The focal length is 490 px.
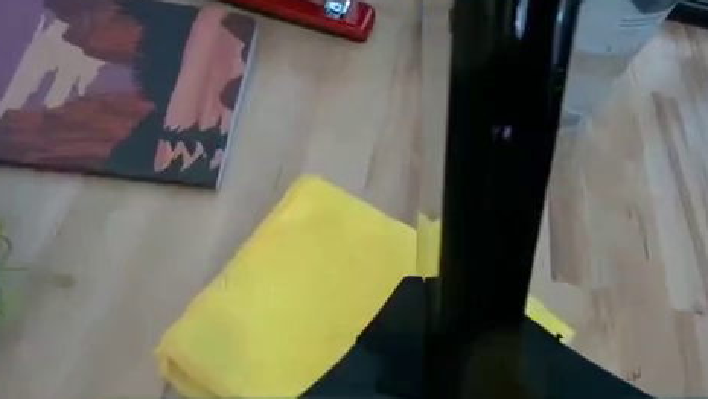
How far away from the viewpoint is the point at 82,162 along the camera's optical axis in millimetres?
340

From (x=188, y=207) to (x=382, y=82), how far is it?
191 millimetres

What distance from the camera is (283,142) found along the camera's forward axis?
0.376 meters

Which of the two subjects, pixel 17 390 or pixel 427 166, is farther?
pixel 427 166

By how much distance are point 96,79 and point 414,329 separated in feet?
1.215

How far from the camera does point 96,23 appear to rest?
40.3 cm

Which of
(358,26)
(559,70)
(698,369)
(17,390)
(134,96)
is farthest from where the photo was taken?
(358,26)

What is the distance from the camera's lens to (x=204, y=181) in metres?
0.341

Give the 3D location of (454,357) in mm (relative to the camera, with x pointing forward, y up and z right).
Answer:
(74, -24, 16)

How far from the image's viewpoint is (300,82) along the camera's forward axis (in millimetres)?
411

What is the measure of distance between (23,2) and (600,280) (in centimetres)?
48.0

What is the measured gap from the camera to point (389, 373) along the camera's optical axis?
0.064m

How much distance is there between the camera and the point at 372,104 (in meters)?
0.408

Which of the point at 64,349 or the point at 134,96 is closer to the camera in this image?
the point at 64,349

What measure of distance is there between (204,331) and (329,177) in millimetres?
140

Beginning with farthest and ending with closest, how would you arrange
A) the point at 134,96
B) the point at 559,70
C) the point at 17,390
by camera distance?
1. the point at 134,96
2. the point at 17,390
3. the point at 559,70

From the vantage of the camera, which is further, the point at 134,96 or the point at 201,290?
the point at 134,96

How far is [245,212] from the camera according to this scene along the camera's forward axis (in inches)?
13.34

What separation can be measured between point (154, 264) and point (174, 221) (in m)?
0.031

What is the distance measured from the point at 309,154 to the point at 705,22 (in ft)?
1.584

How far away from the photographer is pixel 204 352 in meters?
0.268

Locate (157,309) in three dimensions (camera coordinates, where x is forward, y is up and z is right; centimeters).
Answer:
(29.6, -6.5, -11.4)

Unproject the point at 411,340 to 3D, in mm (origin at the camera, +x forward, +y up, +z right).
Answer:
(74, -22, 9)
